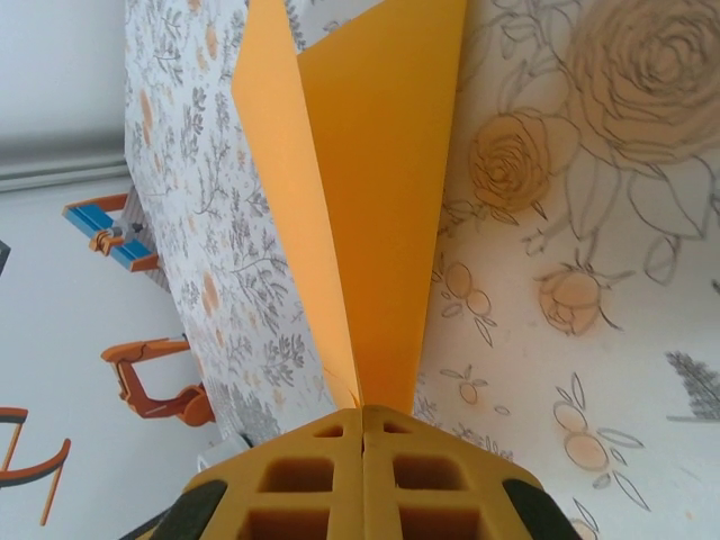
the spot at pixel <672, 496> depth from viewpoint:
10.6 cm
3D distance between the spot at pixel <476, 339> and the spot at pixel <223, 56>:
21.9 cm
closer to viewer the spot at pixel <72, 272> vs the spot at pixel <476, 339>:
the spot at pixel <476, 339>
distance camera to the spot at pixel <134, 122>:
52.8 cm
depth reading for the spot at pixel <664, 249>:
9.3 cm
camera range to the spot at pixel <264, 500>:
6.0 cm
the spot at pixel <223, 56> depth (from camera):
25.8 cm
